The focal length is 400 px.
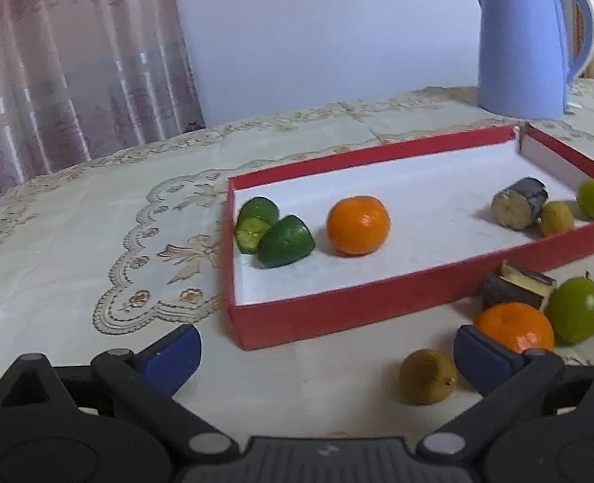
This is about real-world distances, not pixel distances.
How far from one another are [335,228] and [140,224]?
22.3cm

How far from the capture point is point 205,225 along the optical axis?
0.365 meters

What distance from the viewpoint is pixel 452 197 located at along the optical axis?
330mm

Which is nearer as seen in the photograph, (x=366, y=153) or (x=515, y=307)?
(x=515, y=307)

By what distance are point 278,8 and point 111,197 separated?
0.920m

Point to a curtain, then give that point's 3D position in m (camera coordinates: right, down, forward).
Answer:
[33,30], at (-0.663, -0.505, 0.724)

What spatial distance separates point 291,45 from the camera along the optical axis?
115.2 centimetres

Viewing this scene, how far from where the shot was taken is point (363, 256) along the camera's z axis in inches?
11.03

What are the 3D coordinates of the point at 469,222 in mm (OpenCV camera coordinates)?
(136, -14, 294)

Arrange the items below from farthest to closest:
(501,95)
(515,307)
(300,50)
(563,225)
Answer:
(300,50)
(501,95)
(563,225)
(515,307)

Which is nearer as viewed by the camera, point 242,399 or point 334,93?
point 242,399

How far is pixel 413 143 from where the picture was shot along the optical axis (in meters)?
0.369

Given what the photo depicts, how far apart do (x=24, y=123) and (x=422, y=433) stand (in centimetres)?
102.2

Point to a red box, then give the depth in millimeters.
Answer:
[339,307], 211 millimeters

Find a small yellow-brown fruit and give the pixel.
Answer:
[556, 218]

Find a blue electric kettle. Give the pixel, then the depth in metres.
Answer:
(527,44), 0.457 metres

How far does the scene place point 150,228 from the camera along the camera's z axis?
38.0 cm

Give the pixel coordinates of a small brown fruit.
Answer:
(427, 376)

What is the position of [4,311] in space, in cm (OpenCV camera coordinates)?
(-27.1, 6.5, 29.2)

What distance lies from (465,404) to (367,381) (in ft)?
0.164

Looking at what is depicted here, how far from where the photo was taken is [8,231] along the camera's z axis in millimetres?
455

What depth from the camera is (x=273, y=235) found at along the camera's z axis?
275 millimetres
